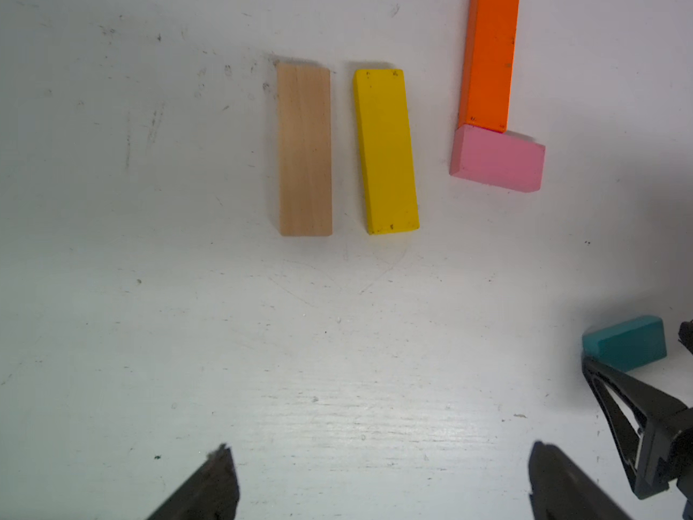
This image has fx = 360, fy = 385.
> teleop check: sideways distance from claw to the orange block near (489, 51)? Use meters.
0.061 m right
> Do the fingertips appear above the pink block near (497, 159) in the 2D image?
no
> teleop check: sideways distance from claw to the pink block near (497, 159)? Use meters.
0.067 m right
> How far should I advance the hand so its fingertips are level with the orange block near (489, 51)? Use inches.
7.6 in
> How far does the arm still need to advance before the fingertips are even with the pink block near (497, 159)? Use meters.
0.166 m
